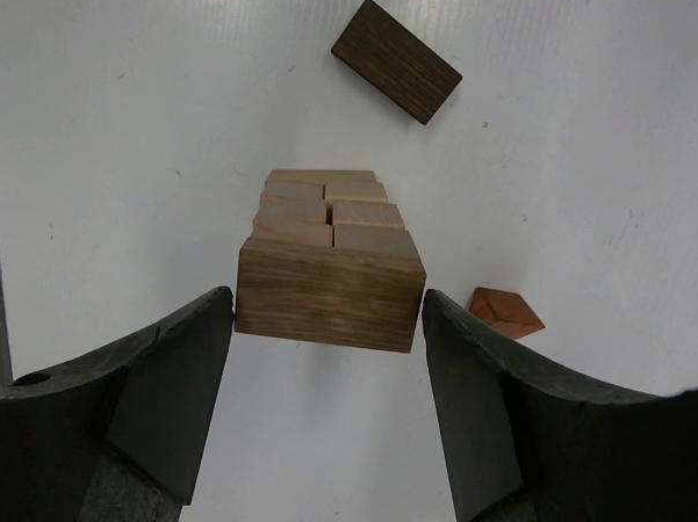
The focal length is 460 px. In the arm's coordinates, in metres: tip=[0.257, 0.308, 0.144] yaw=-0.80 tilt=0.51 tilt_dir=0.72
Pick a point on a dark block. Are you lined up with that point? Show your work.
Dark block: pixel (328, 296)
Spot straight below the gripper: (326, 297)
Error right in the picture ≈ 0.001 m
Error up in the picture ≈ 0.002 m
Picture right, in the arm's axes = (cos(yaw), sin(yaw)) = (cos(-0.80), sin(-0.80)) = (0.697, -0.717)
Picture up, in the arm's axes = (-sin(yaw), cos(yaw)) = (0.717, 0.697)
Move = error right × picture right + error up × picture up = 0.001 × (0.697, -0.717) + 0.002 × (0.717, 0.697) = (0.002, 0.001) m
Target = tip + move = (0.257, 0.308) + (0.002, 0.001) = (0.259, 0.309) m
Length of the move = √(0.002² + 0.001²) = 0.002 m
Lined up (within 0.02 m)? 0.002 < 0.02, so yes
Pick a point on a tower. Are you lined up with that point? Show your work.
Tower: pixel (328, 216)
Spot straight below the gripper: (326, 297)
Error right in the picture ≈ 0.000 m
Error up in the picture ≈ 0.010 m
Picture right, in the arm's axes = (cos(yaw), sin(yaw)) = (cos(-0.80), sin(-0.80)) = (0.697, -0.717)
Picture up, in the arm's axes = (-sin(yaw), cos(yaw)) = (0.717, 0.697)
Move = error right × picture right + error up × picture up = 0.000 × (0.697, -0.717) + 0.010 × (0.717, 0.697) = (0.007, 0.007) m
Target = tip + move = (0.257, 0.308) + (0.007, 0.007) = (0.264, 0.315) m
Length of the move = √(0.007² + 0.007²) = 0.010 m
Lined up (within 0.02 m)? 0.010 < 0.02, so yes
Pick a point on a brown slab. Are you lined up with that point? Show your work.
Brown slab: pixel (398, 44)
Spot straight below the gripper: (326, 297)
Error right in the picture ≈ 0.035 m
Error up in the picture ≈ 0.080 m
Picture right, in the arm's axes = (cos(yaw), sin(yaw)) = (cos(-0.80), sin(-0.80)) = (0.697, -0.717)
Picture up, in the arm's axes = (-sin(yaw), cos(yaw)) = (0.717, 0.697)
Move = error right × picture right + error up × picture up = 0.035 × (0.697, -0.717) + 0.080 × (0.717, 0.697) = (0.082, 0.031) m
Target = tip + move = (0.257, 0.308) + (0.082, 0.031) = (0.339, 0.339) m
Length of the move = √(0.082² + 0.031²) = 0.088 m
Lined up (within 0.02 m)? 0.088 ≥ 0.02, so no
